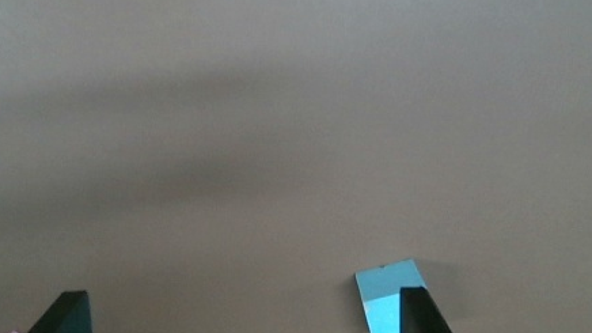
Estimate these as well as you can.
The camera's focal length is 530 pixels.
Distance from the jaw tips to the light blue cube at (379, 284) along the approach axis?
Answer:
About 0.331 m.
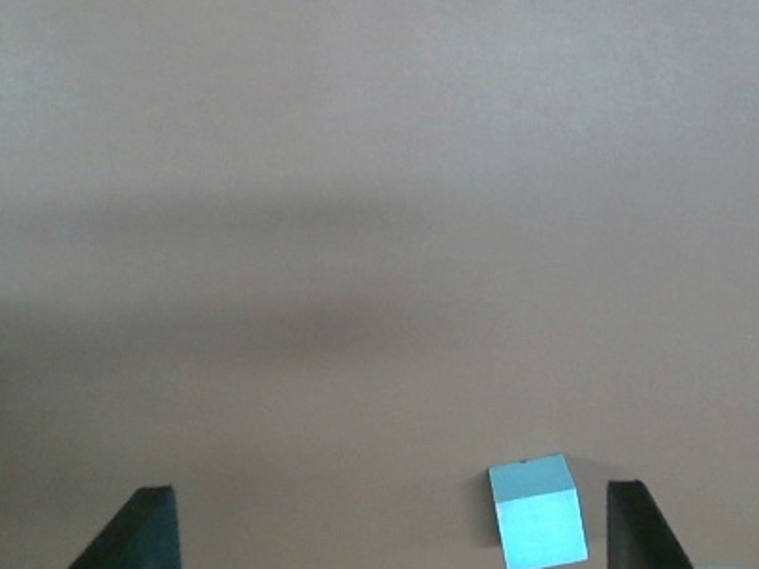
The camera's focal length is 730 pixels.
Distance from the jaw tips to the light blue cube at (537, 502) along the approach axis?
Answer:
About 0.356 m.
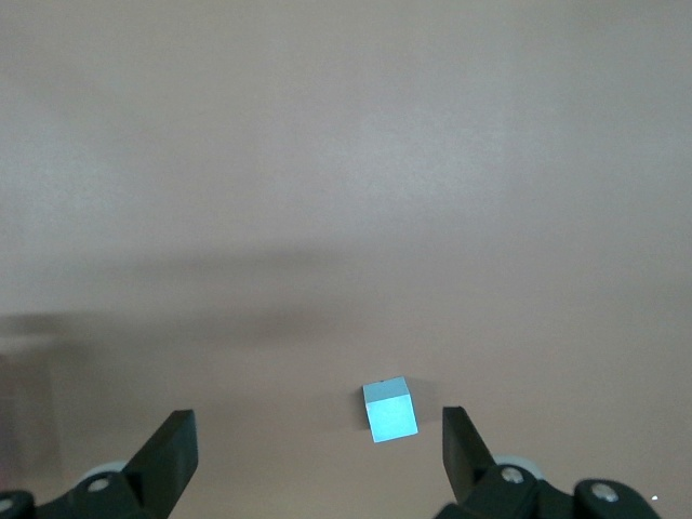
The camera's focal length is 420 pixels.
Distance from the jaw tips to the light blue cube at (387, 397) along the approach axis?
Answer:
About 0.385 m.
